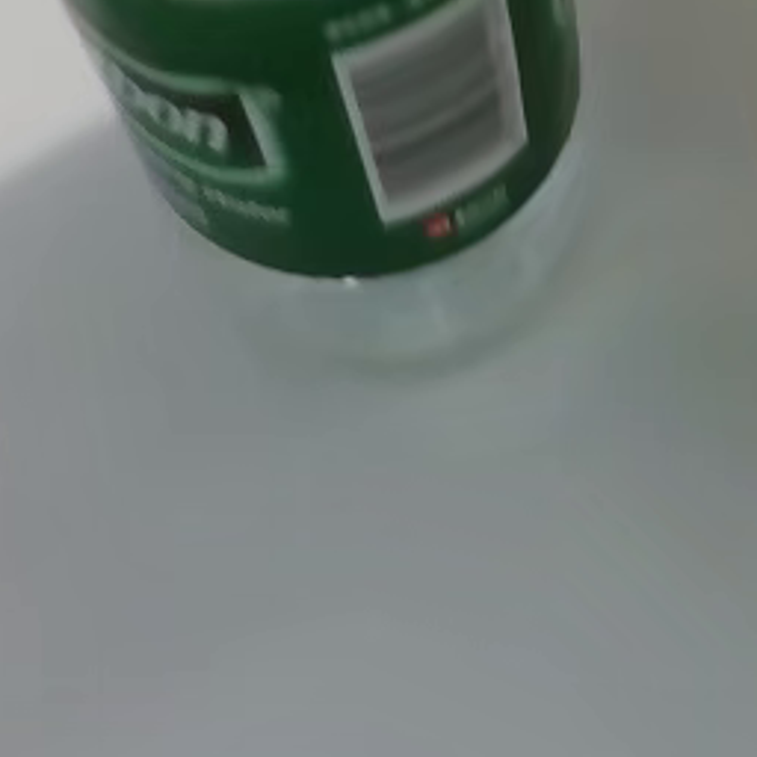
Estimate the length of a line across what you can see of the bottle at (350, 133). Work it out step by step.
Real size: about 5.4 cm
Edge pixels: (128, 133), (575, 133)
Size in the image = 575 - 128 = 447 px
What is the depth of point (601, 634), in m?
0.238
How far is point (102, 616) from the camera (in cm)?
24.3
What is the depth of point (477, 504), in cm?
24.5
